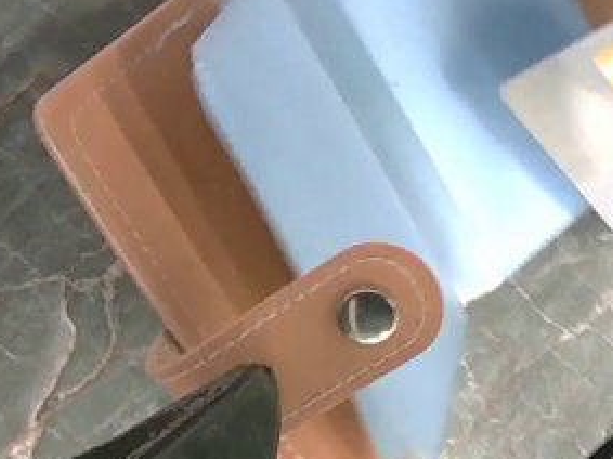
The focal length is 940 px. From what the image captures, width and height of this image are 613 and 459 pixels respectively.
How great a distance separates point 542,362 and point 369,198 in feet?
0.293

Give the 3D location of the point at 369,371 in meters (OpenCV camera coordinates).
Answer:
(0.010, 0.022, 0.149)

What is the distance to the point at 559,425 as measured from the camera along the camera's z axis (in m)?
0.272

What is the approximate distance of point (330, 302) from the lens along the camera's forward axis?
0.480 feet

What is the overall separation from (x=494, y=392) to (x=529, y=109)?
95 mm

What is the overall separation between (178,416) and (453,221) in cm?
12.0

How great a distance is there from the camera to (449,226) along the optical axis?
228mm

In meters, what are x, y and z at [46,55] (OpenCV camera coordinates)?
(-0.049, -0.034, 0.203)

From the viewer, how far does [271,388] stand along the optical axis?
0.486 ft

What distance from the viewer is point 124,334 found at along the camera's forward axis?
219 mm

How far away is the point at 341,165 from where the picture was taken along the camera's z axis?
20.5 cm

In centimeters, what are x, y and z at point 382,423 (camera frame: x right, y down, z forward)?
(1.5, 3.9, 18.9)

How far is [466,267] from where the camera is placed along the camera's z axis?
234 millimetres

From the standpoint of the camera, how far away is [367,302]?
146mm

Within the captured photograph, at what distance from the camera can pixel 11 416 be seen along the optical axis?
21.4 centimetres
